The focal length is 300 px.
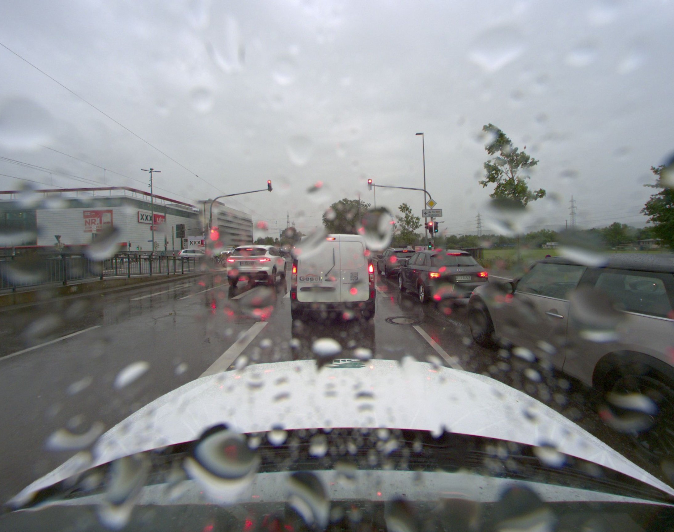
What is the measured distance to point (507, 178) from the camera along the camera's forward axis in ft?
54.8

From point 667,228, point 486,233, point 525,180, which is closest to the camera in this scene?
point 525,180

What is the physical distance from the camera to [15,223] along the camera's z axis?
19.0 meters

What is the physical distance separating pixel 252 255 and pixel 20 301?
20.8 feet

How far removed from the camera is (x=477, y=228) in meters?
21.9

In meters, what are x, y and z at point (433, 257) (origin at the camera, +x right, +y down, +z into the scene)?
(2.39, -0.21, 7.42)

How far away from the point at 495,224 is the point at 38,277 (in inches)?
943

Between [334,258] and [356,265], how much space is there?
1.47 ft

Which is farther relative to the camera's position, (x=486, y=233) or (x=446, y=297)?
(x=486, y=233)

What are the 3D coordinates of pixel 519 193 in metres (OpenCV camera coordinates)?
(9.71, -3.81, 15.72)

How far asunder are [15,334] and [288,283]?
25.3ft

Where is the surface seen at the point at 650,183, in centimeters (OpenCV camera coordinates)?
(3264, -849, 3069)

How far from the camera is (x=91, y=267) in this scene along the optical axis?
10.4 m

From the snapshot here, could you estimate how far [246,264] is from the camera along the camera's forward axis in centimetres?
1146

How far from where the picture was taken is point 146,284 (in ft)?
40.8

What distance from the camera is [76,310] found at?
9678 mm

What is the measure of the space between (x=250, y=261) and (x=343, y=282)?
21.5 ft

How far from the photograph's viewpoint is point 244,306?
11454mm

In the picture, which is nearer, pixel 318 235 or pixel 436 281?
pixel 318 235

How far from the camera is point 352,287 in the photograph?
5934mm

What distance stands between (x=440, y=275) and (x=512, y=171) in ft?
42.5

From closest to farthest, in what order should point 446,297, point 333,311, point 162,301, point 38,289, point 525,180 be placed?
point 333,311
point 446,297
point 38,289
point 162,301
point 525,180

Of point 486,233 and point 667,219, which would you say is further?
point 667,219
